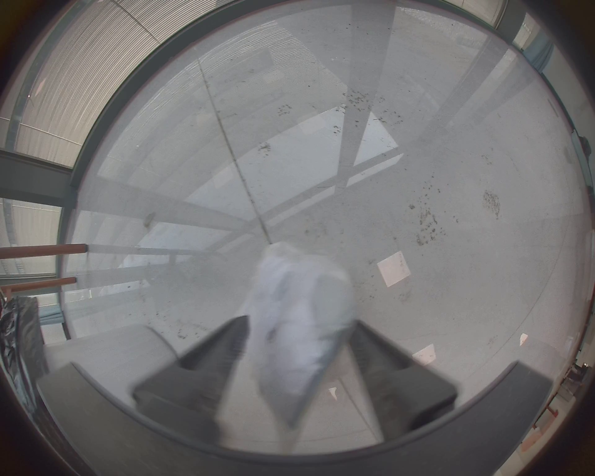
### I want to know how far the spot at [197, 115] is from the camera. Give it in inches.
7.2

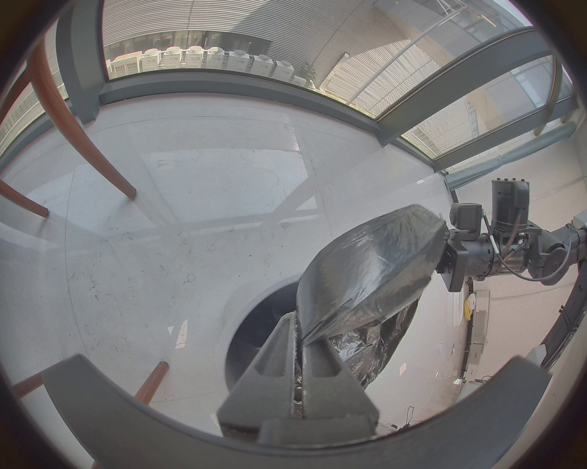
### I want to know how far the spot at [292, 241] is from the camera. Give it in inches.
17.6

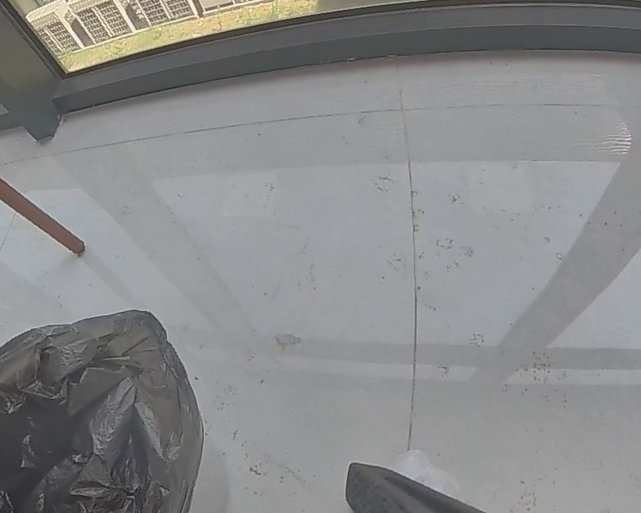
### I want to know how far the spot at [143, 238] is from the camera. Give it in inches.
26.2

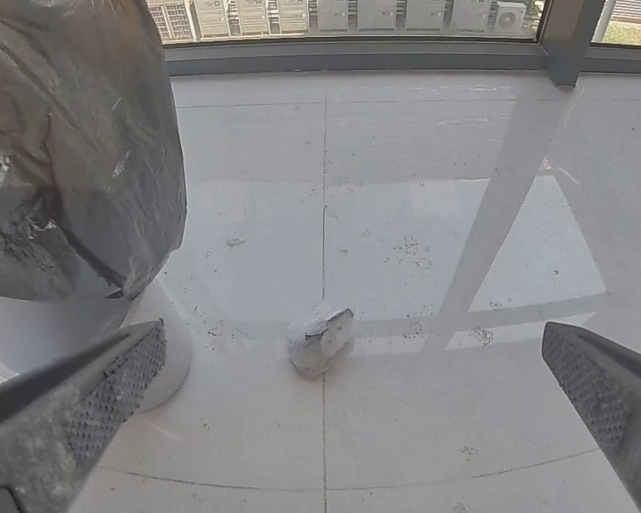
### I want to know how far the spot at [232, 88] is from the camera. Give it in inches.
37.8

